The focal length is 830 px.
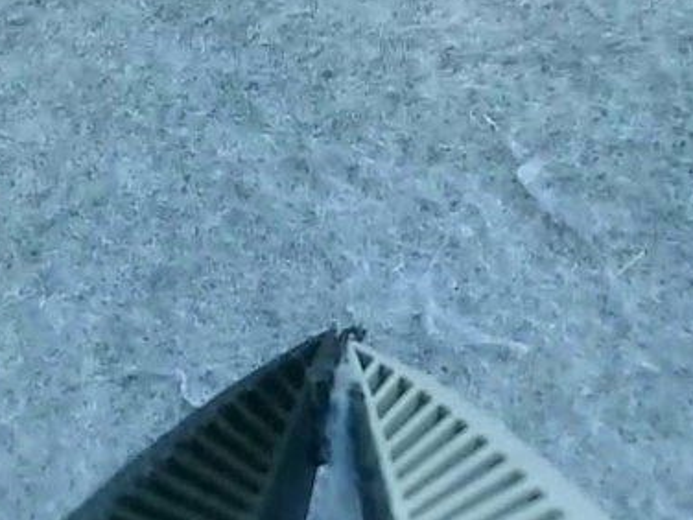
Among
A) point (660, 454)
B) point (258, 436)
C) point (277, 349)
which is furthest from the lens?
point (277, 349)

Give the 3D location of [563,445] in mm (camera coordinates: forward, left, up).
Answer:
(157, -41, -35)

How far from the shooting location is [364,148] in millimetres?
179

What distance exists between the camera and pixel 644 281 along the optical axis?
6.22 inches

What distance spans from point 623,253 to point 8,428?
0.451ft

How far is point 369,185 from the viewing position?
177 millimetres

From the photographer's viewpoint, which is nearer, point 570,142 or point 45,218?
point 570,142

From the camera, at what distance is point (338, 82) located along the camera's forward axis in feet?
0.603

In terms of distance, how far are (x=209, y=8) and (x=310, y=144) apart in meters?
0.045

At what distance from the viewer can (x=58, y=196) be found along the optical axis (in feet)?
0.648

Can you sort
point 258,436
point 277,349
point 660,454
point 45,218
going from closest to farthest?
point 258,436, point 660,454, point 277,349, point 45,218

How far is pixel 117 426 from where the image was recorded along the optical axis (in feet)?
0.597

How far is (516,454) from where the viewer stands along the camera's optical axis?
0.336 feet

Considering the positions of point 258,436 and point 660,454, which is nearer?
point 258,436

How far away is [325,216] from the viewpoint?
178 millimetres

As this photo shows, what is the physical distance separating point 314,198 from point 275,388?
0.064 metres

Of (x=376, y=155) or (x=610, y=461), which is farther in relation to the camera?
(x=376, y=155)

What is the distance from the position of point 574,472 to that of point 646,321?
0.102ft

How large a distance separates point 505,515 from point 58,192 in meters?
0.142

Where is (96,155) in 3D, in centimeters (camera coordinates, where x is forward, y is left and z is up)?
(19.7, 5.9, 2.5)

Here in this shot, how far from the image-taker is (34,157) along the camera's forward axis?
201 mm

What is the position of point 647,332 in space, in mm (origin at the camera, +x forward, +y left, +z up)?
(156, -56, -14)
